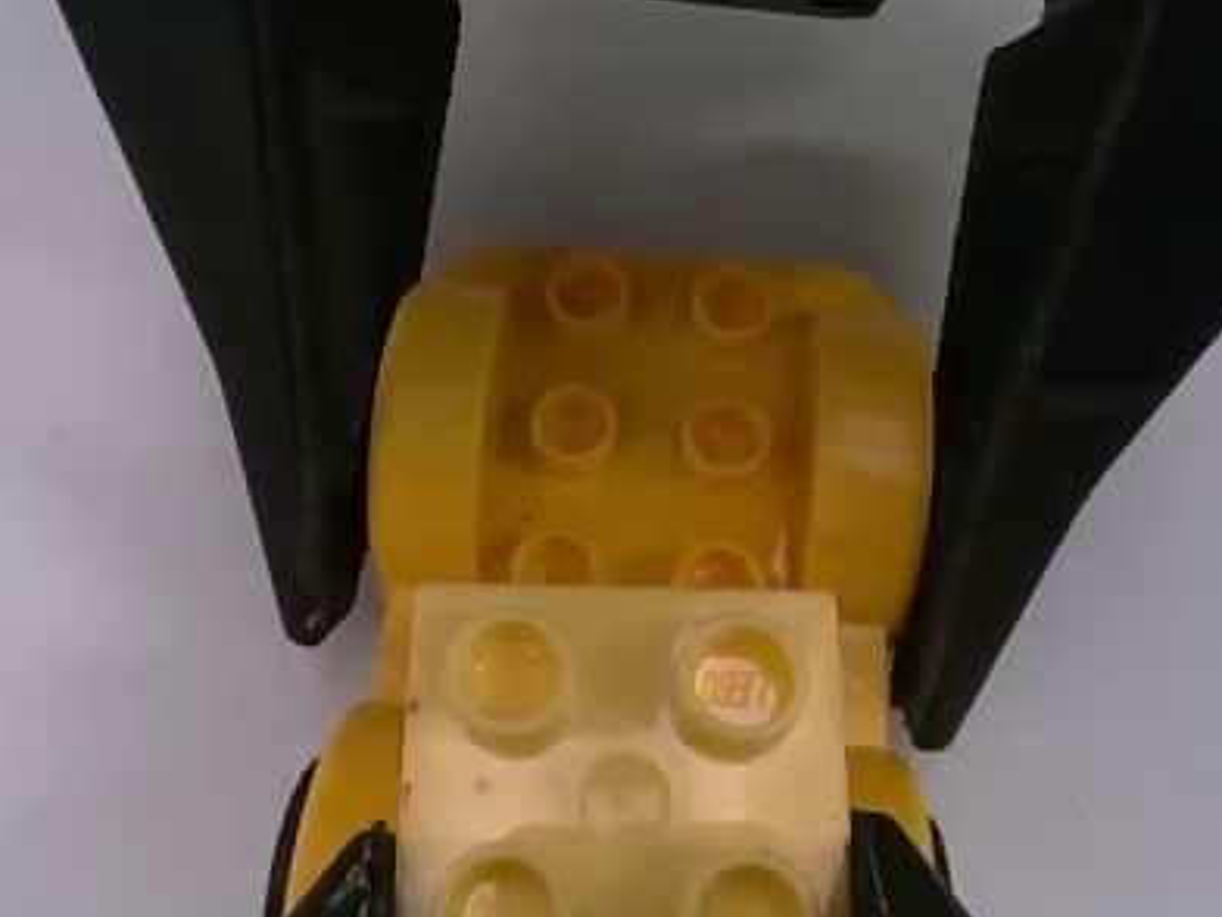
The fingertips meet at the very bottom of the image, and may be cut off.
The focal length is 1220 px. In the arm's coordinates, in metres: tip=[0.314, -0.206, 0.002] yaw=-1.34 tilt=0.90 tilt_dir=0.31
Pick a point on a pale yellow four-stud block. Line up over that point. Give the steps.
Pale yellow four-stud block: pixel (625, 896)
Going straight down, the gripper lands at: (578, 899)
Gap right in the picture: about 0.004 m
Gap up in the picture: about -0.001 m
Picture right, in the arm's axes = (cos(yaw), sin(yaw)) = (cos(-1.34), sin(-1.34)) = (0.229, -0.973)
Picture up, in the arm's axes = (-sin(yaw), cos(yaw)) = (0.973, 0.229)
Move = gap right * picture right + gap up * picture up = 0.004 * (0.229, -0.973) + (-0.001) * (0.973, 0.229) = (0.000, -0.004) m
Target = tip + move = (0.314, -0.206) + (0.000, -0.004) = (0.314, -0.210) m
Length of the move = sqrt(0.000^2 + (-0.004)^2) = 0.004 m
Lined up to begin with (within 0.02 m)? 0.004 < 0.02, so yes
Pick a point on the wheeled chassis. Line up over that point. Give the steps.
Wheeled chassis: pixel (637, 428)
Going straight down, the gripper lands at: (578, 899)
Gap right in the picture: about 0.005 m
Gap up in the picture: about 0.045 m
Picture right, in the arm's axes = (cos(yaw), sin(yaw)) = (cos(-1.34), sin(-1.34)) = (0.229, -0.973)
Picture up, in the arm's axes = (-sin(yaw), cos(yaw)) = (0.973, 0.229)
Move = gap right * picture right + gap up * picture up = 0.005 * (0.229, -0.973) + 0.045 * (0.973, 0.229) = (0.045, 0.005) m
Target = tip + move = (0.314, -0.206) + (0.045, 0.005) = (0.359, -0.201) m
Length of the move = sqrt(0.045^2 + 0.005^2) = 0.045 m
Lined up to begin with (within 0.02 m)? 0.045 >= 0.02, so no
